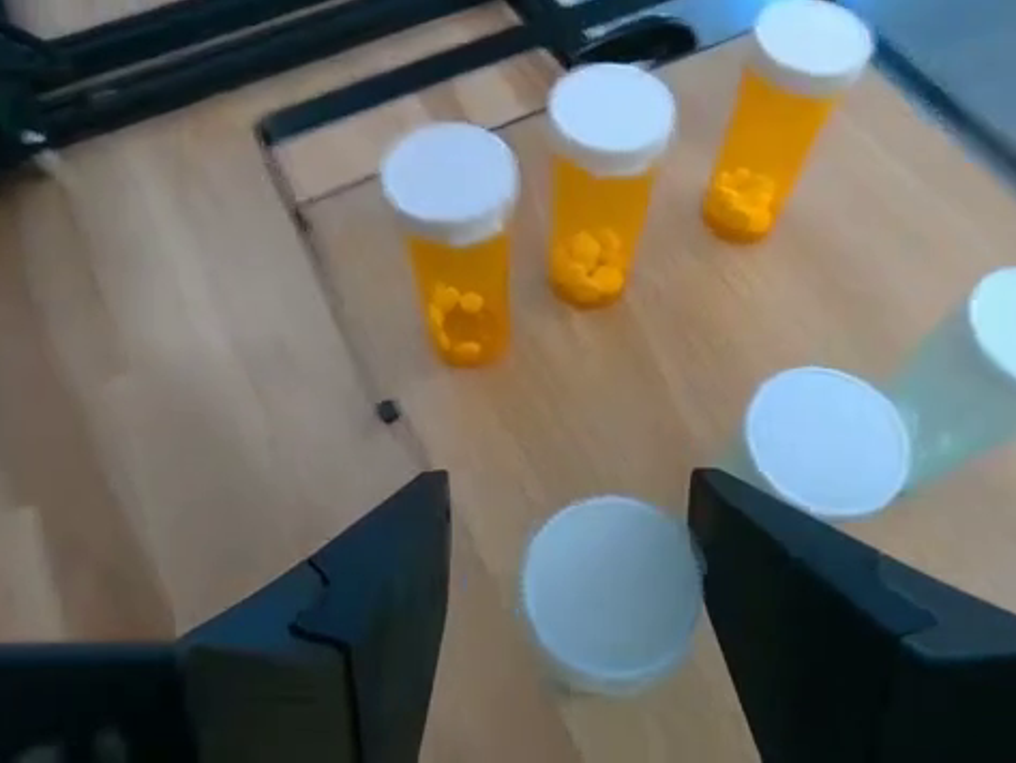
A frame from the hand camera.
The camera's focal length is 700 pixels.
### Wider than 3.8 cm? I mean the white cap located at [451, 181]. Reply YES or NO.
NO

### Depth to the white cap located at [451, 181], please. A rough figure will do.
14 cm

